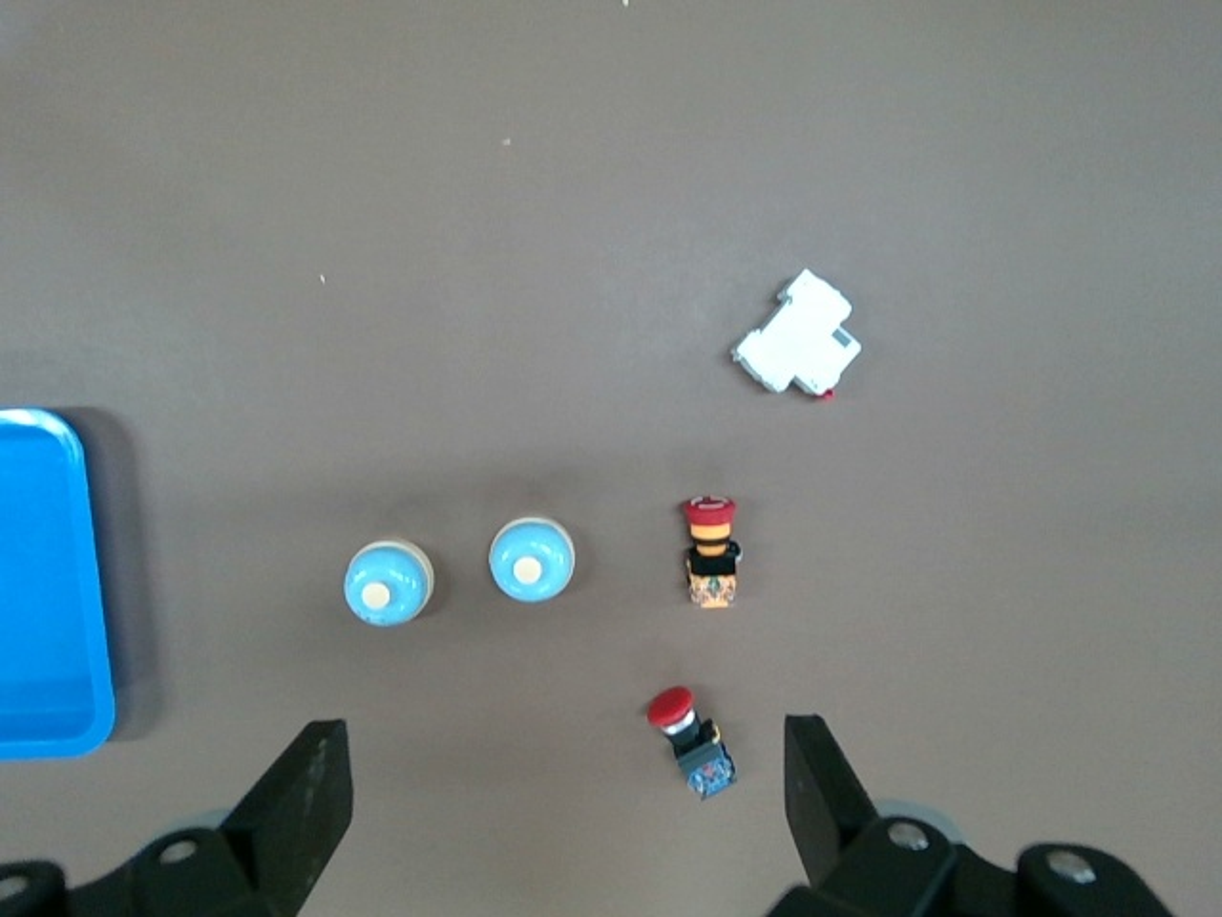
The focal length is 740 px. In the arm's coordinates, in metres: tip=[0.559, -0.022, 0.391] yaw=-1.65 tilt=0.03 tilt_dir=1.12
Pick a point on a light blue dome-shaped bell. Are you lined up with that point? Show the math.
Light blue dome-shaped bell: pixel (388, 583)
Going straight down, the gripper lands at: (610, 485)
Gap right in the image ≈ -0.158 m
Gap up in the image ≈ -0.062 m
Image right, in the arm's axes = (cos(yaw), sin(yaw)) = (cos(-1.65), sin(-1.65)) = (-0.079, -0.997)
Image up, in the arm's axes = (-sin(yaw), cos(yaw)) = (0.997, -0.079)
Move = gap right × image right + gap up × image up = -0.158 × (-0.079, -0.997) + (-0.062) × (0.997, -0.079) = (-0.049, 0.162) m
Target = tip + move = (0.559, -0.022) + (-0.049, 0.162) = (0.510, 0.140) m
Distance to move = √((-0.049)² + 0.162²) = 0.169 m
Lined up (within 0.02 m)? 0.169 ≥ 0.02, so no
